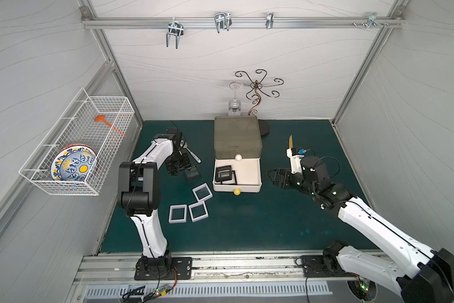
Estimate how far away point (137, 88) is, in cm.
108.9
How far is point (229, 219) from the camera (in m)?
0.86
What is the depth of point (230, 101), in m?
0.98
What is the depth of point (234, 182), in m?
0.88
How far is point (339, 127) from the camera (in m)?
1.27
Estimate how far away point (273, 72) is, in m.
1.01
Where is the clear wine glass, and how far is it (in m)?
(234, 107), 0.989 m
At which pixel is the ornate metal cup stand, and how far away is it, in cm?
(256, 86), 94.6 cm
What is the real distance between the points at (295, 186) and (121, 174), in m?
0.52
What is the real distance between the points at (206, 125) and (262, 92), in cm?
29.1
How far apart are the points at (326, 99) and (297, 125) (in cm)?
21.6
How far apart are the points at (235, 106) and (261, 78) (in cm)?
18.4
